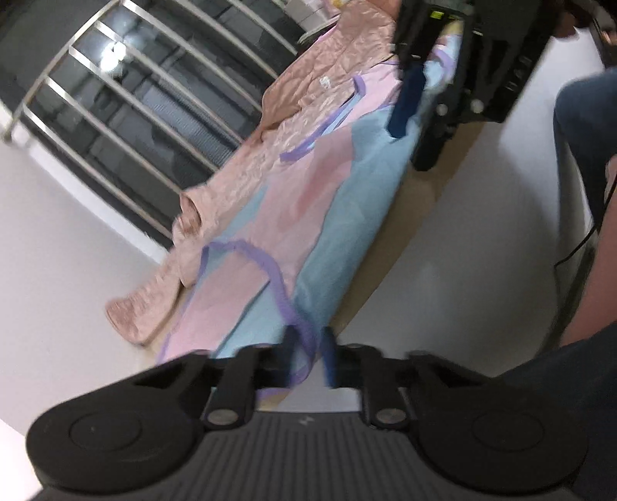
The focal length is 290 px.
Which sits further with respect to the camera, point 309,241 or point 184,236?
point 184,236

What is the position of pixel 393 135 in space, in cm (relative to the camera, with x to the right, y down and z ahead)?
(6.4, -9.4, 19.1)

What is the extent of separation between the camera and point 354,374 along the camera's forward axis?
3.68 inches

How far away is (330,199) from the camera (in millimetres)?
210

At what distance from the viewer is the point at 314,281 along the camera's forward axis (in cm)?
17.1

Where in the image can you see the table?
[408,208]

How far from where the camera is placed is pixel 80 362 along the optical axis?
1.038ft

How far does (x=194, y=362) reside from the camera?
85 mm

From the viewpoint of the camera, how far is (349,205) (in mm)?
188

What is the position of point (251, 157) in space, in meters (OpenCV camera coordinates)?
(-0.168, -0.317, 0.811)

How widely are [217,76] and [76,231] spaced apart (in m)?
0.696

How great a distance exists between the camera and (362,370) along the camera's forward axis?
0.083 m

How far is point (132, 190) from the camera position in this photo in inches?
34.13

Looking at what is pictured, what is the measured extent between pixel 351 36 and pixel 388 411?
793mm

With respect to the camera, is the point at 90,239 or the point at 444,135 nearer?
the point at 444,135

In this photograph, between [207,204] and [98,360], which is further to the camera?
[207,204]

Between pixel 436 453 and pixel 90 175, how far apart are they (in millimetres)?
1124

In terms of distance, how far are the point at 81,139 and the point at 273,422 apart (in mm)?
1155
